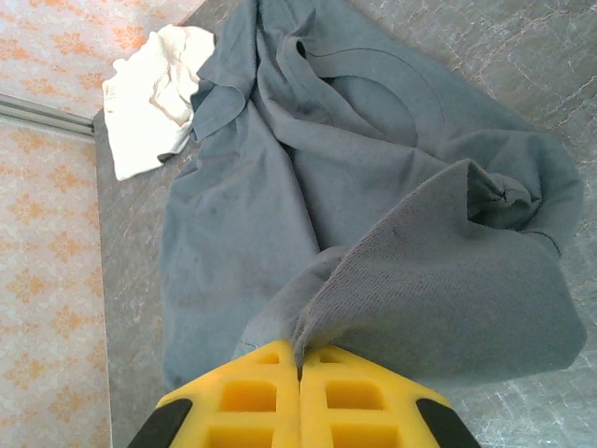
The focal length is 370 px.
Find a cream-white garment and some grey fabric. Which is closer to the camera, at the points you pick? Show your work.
Cream-white garment: pixel (147, 111), depth ≈ 47.7 cm
Grey fabric: pixel (364, 205), depth ≈ 33.9 cm
Comparison: 33.9 < 47.7
Closer: grey fabric
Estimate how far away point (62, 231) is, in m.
0.707
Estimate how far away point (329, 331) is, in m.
0.083
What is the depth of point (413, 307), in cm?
9.1
